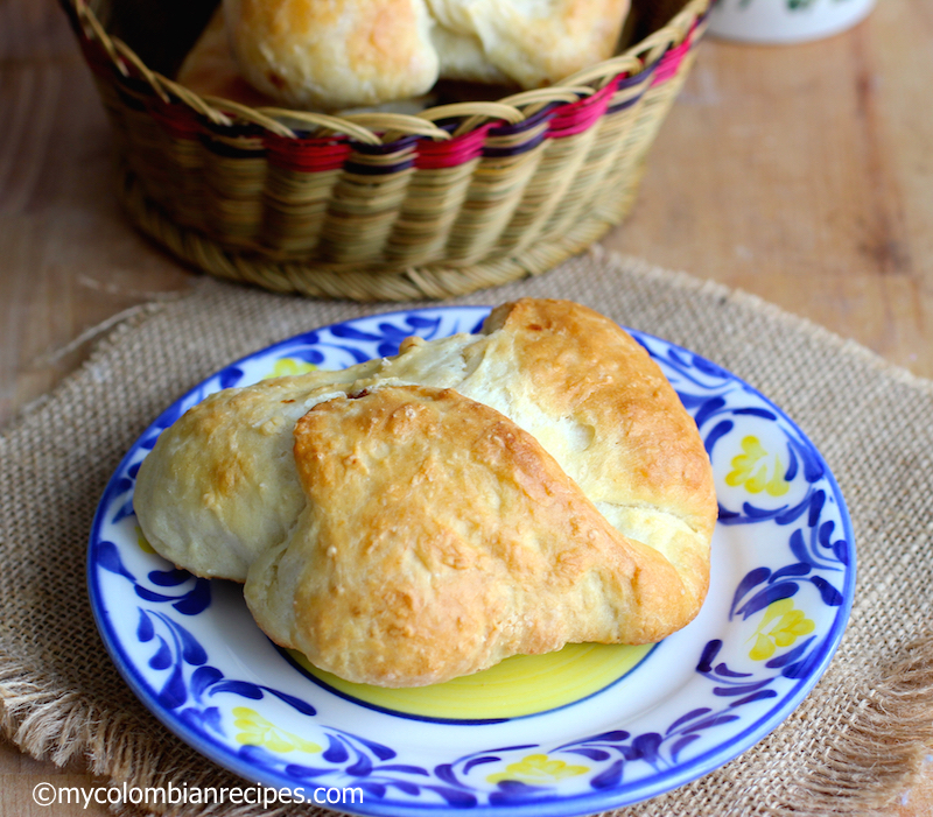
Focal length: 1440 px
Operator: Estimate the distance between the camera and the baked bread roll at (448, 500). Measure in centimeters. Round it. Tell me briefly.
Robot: Close to 32 cm.
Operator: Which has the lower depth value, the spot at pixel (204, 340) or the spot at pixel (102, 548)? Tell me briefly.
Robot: Looks like the spot at pixel (102, 548).
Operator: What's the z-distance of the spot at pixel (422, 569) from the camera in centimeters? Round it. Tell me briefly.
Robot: About 31 cm from the camera.
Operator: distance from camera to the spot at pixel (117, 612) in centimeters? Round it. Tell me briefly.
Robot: The spot at pixel (117, 612) sits about 34 cm away.
